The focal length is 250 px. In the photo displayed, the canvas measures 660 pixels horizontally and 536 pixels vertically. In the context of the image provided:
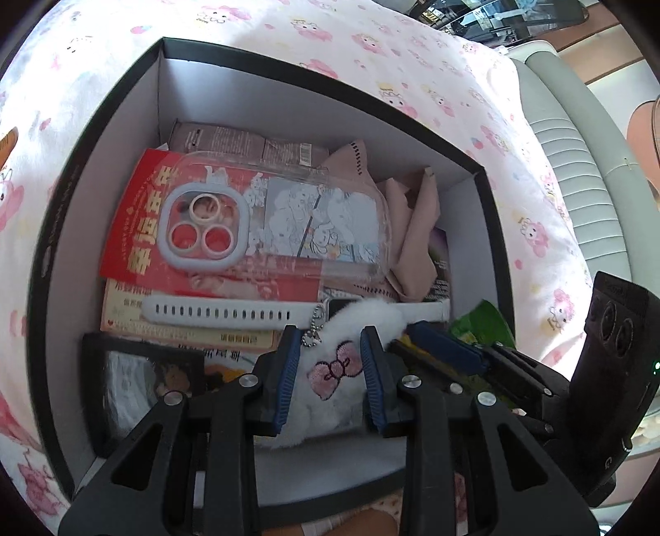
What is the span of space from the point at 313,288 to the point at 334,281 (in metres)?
0.017

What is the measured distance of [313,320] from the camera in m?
0.161

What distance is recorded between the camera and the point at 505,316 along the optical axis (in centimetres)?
18.4

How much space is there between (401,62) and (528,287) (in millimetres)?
546

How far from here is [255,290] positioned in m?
0.149

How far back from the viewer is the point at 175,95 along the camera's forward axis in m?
0.119

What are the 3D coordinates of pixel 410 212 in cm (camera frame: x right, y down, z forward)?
(7.0, -4.8, 20.5)

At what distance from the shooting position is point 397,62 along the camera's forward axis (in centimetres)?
41.7

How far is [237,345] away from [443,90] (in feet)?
2.220

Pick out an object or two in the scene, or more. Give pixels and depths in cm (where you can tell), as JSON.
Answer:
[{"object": "black box", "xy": [136, 74]}, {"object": "phone case", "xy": [280, 218], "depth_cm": 15.5}]

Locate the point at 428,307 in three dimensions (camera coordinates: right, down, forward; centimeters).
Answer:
(8.4, 3.2, 20.0)

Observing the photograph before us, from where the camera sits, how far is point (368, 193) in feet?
0.620

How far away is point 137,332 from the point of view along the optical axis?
0.113 meters

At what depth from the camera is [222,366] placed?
0.434ft

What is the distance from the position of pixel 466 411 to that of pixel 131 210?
0.632 feet

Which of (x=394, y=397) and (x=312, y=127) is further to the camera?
(x=312, y=127)

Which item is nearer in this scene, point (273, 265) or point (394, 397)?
point (394, 397)

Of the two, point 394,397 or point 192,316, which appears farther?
point 192,316
